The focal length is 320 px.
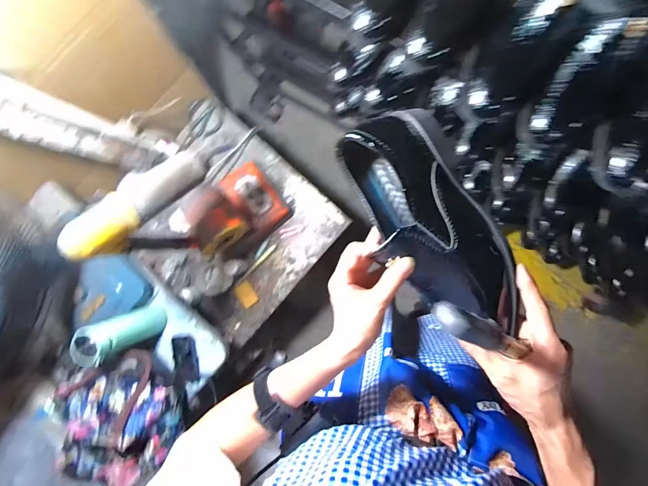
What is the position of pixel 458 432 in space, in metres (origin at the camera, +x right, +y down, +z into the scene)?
(0.164, 0.232, 0.396)

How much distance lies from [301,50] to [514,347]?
1191 millimetres

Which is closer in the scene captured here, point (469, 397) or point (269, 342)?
point (469, 397)

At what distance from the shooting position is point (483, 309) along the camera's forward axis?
0.317 m

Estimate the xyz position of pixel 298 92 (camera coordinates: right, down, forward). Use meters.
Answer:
(-0.098, -0.586, 1.253)

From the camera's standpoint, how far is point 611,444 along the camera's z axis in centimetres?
135.3

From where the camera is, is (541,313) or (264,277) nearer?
(541,313)

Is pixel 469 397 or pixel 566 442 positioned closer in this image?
pixel 566 442

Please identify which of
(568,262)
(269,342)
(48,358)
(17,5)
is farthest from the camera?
(568,262)

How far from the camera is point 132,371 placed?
678mm

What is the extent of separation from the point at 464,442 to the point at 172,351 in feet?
2.155

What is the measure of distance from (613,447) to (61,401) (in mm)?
1940

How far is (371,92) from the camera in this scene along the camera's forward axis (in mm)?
675

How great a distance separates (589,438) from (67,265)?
2.012 metres

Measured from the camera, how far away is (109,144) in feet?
2.549

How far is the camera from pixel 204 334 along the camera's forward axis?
2.603 feet

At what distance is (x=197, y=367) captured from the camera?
0.781 m

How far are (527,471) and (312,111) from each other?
1258 mm

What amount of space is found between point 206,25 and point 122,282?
705 mm

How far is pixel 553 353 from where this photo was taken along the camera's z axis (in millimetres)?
276

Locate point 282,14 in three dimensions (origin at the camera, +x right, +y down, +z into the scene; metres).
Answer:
(-0.133, -0.735, 1.040)

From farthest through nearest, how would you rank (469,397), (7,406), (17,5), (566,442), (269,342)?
(269,342), (7,406), (17,5), (469,397), (566,442)

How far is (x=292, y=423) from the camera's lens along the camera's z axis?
0.347 m
